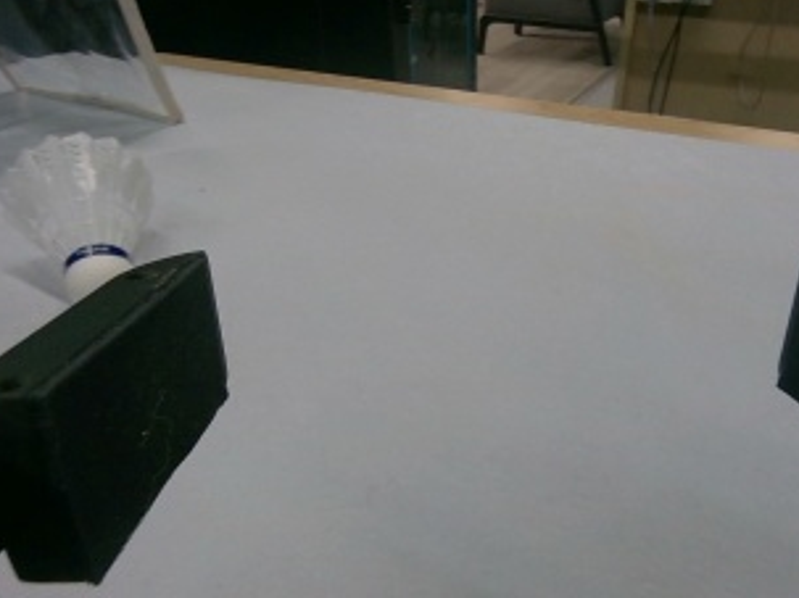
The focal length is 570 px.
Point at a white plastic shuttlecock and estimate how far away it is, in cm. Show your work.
Pixel: (75, 196)
Endpoints: (37, 240), (139, 162)
Apparent span = √((139 - 37)² + (240 - 162)²) = 128 px
Real span ≈ 5.6 cm
Distance from the camera = focal length × real span / apparent span = 570 × 5.6 / 128 = 24.9 cm
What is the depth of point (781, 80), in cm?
128.6
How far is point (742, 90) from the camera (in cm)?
133.7
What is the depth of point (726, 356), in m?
0.214
